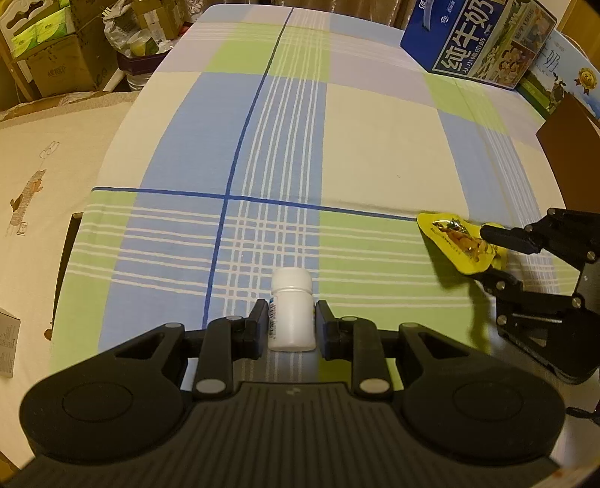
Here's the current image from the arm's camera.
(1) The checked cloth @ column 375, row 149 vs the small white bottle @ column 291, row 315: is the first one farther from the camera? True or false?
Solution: True
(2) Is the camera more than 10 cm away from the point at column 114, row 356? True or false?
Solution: False
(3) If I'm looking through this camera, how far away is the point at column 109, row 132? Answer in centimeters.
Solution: 57.9 cm or so.
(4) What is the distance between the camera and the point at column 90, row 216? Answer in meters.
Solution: Around 0.187 m.
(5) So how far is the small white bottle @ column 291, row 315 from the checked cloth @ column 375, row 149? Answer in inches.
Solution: The distance is about 7.1 in.
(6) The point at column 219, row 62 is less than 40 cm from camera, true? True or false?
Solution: True
